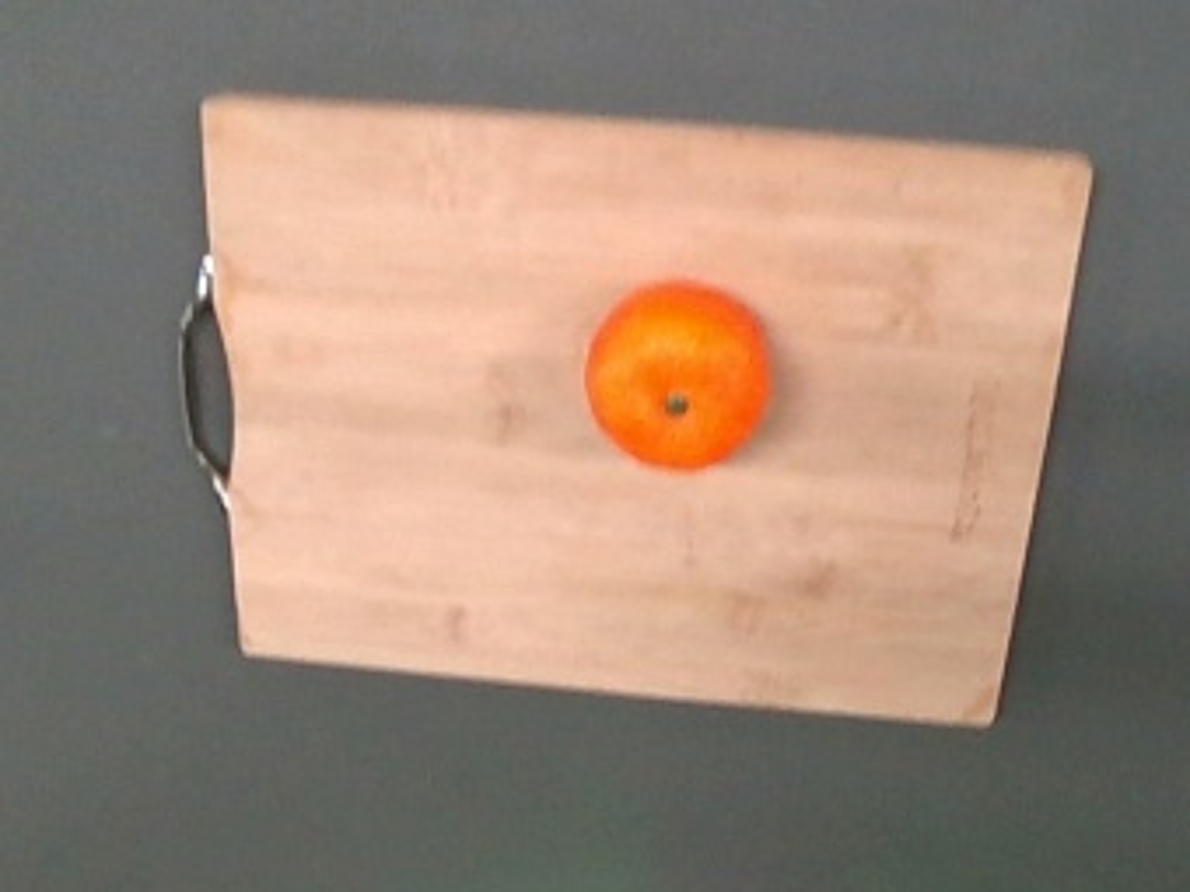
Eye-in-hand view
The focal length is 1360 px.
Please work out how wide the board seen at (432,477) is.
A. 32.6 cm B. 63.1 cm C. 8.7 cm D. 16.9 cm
A. 32.6 cm
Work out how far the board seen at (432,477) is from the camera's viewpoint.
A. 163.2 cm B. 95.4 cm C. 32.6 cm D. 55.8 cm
D. 55.8 cm
